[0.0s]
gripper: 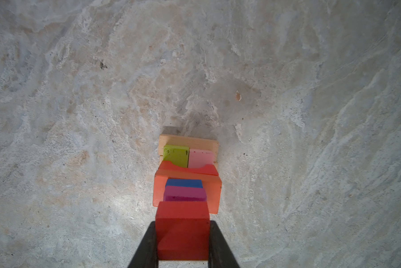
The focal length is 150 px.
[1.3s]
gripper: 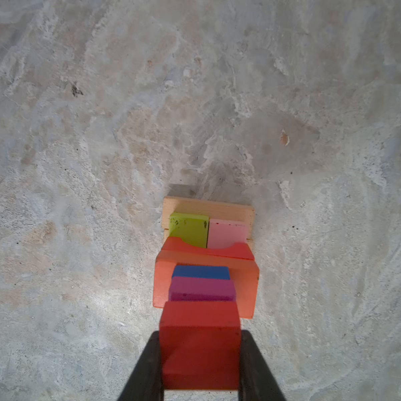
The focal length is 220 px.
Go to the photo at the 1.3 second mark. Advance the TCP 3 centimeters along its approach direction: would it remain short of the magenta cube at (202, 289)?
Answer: nope
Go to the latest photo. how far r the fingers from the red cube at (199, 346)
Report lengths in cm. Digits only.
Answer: 1.4
